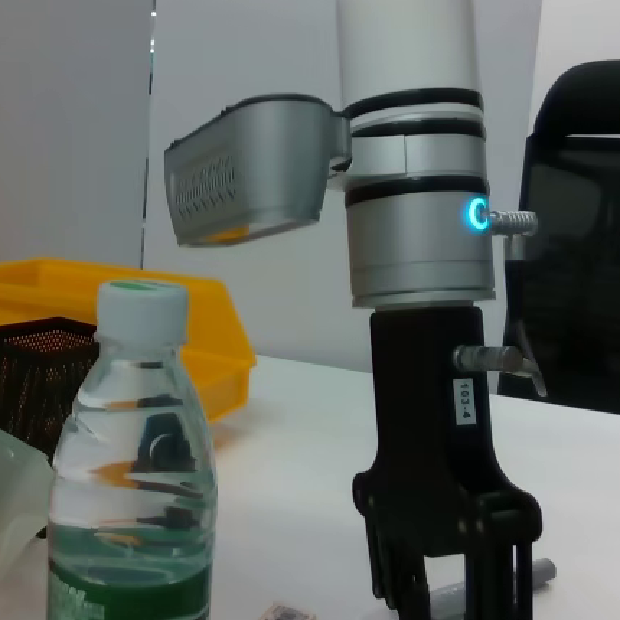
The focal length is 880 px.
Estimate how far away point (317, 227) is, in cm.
94.4
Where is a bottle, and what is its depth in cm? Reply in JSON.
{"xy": [131, 528], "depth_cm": 28.4}
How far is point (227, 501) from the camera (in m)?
0.567
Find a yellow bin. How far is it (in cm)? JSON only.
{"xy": [48, 297], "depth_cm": 60.6}
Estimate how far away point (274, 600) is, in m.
0.447
